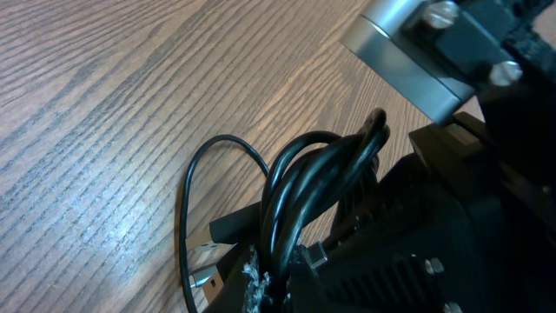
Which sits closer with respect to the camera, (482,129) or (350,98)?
(482,129)

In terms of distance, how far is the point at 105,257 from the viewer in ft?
0.561

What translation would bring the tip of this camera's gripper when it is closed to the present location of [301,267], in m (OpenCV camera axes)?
(0.007, -0.005, -0.022)

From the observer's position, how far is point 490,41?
70 mm

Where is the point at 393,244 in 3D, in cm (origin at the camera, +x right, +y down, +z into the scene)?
(4.0, 3.0, 9.7)

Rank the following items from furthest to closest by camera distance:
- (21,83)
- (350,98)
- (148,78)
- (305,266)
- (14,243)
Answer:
(350,98) → (148,78) → (21,83) → (14,243) → (305,266)

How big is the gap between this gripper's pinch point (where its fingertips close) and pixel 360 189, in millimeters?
51

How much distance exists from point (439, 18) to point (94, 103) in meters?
0.212

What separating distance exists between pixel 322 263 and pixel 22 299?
0.518ft

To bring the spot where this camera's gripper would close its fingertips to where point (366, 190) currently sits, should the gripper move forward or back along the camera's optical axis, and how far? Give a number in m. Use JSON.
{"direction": "forward", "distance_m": 0.027}

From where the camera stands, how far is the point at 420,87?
7.9 cm

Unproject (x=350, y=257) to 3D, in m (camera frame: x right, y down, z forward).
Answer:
(0.027, 0.038, 0.107)

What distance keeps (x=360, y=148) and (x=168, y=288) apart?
0.158 metres

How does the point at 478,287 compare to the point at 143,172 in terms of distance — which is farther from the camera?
the point at 143,172

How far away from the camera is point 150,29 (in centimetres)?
24.2

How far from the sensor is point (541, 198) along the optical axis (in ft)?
0.257

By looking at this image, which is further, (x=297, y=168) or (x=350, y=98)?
(x=350, y=98)

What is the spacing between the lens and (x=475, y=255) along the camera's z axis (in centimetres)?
8.7

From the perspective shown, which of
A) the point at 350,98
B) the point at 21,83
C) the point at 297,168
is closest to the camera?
the point at 297,168

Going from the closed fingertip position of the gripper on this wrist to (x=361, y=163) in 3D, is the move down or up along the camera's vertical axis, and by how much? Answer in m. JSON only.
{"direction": "up", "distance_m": 0.031}

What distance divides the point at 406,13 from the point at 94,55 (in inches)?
8.72

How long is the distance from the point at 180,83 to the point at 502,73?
0.223 m

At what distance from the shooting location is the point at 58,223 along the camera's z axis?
0.164 meters

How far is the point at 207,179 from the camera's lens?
22.4cm

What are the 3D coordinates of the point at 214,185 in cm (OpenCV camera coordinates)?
(-5.1, 2.3, 22.5)

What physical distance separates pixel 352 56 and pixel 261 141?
0.741ft

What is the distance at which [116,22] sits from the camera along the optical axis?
22.7 cm
